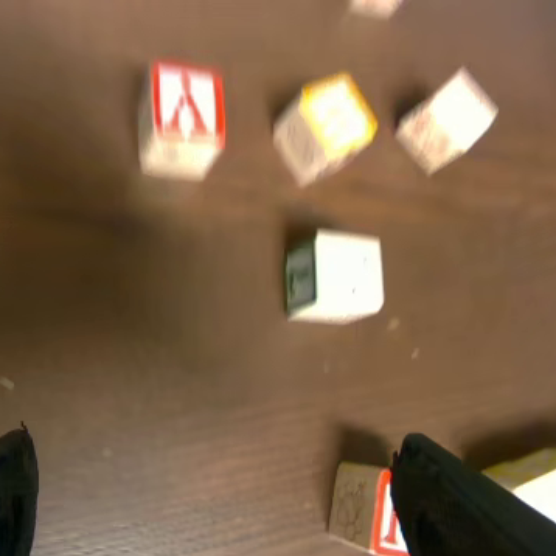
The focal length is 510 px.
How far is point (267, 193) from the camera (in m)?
0.24
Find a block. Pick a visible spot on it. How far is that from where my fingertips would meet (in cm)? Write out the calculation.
Where the fingertips would meet: at (211, 459), depth ≈ 9.5 cm
Block: at (184, 111), depth ≈ 19.5 cm
Forward = object depth - fingertip depth = 19.5 - 9.5 = 10.0 cm
Right of the fingertips ≈ -1.1 cm
Down from the fingertips ≈ -9.9 cm
Total distance = √(forward² + right² + down²) = √(10.0² + (-1.1)² + (-9.9)²) = 14.1 cm
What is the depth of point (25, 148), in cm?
20.2
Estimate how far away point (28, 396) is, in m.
0.18
